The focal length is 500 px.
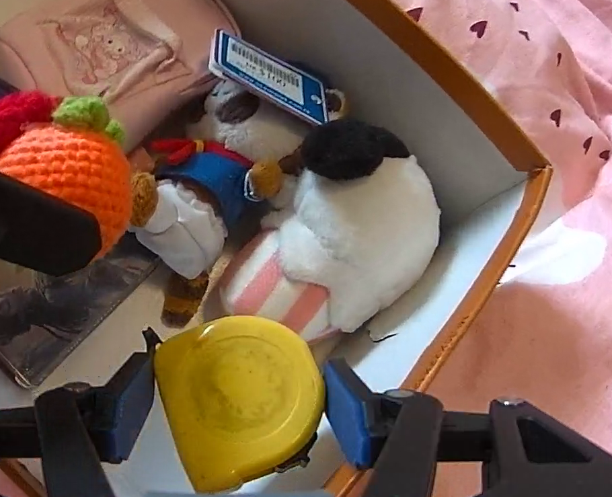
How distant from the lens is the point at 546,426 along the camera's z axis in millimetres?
81

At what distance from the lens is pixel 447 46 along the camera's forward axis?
0.961ft

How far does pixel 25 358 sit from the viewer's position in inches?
7.71

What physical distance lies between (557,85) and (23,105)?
33.0 centimetres

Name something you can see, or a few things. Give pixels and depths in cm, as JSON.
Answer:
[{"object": "photo card", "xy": [61, 305], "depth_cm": 20.7}, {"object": "box", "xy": [471, 91], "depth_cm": 20.1}, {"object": "yellow tape measure", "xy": [241, 403], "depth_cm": 13.1}]

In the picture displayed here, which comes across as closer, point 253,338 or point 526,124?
point 253,338

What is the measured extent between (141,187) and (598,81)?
37.3 cm

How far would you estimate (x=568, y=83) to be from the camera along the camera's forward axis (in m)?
0.331

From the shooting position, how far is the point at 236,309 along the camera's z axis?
21.7cm

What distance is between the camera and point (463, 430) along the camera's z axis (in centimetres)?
8.6

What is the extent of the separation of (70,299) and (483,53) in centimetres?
28.1

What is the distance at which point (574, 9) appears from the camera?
37.9cm

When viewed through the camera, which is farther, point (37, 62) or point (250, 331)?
point (37, 62)

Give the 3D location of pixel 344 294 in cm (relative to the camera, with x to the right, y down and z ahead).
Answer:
(1.6, 1.9, 21.2)

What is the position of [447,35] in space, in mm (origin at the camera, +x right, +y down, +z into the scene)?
(93, -133, 293)

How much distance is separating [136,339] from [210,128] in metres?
0.109

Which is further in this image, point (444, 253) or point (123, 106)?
point (444, 253)

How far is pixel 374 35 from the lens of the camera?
0.688ft
